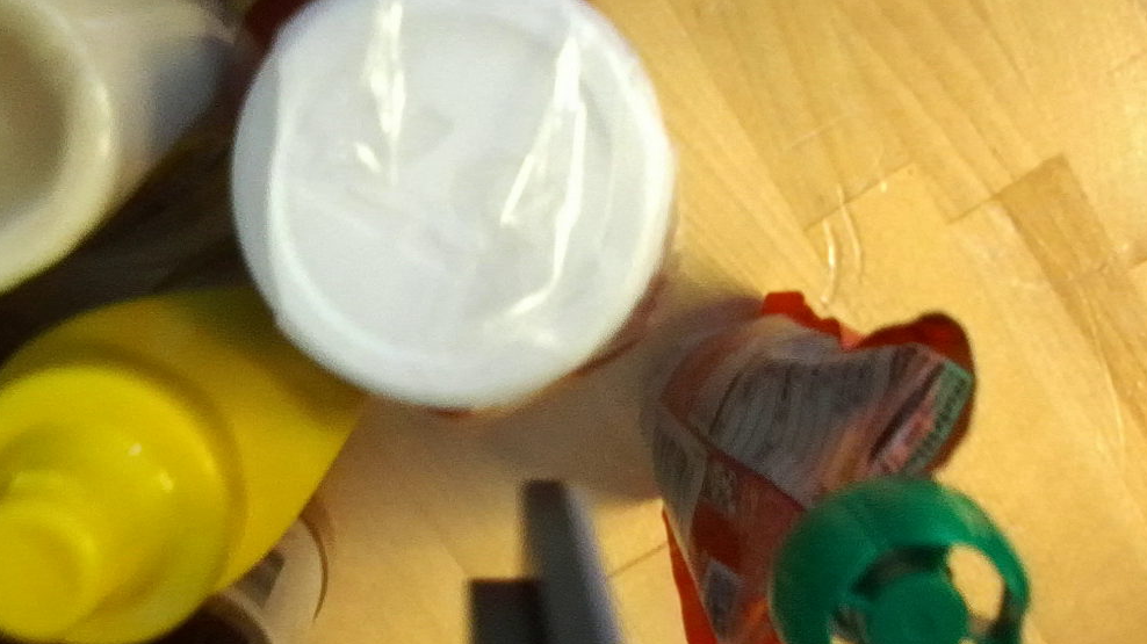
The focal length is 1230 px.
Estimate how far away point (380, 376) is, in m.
0.15
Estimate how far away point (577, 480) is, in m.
0.30
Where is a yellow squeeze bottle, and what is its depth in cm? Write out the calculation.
Location: (153, 435)
Endpoints: (14, 356), (241, 574)
Apparent span = √((241 - 14)² + (574 - 356)²) = 315 px
True span ≈ 4.3 cm
Distance from the camera = focal length · true span / apparent span = 1230 · 4.3 / 315 = 16.8 cm
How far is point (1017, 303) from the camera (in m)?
0.29
